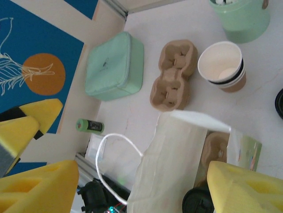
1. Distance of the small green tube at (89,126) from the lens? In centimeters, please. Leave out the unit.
68.8
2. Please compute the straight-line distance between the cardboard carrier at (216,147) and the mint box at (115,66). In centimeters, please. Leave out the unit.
43.3
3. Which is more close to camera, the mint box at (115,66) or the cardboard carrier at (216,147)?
cardboard carrier
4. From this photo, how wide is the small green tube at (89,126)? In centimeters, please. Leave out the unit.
4.7
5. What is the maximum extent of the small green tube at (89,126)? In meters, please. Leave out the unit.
0.116
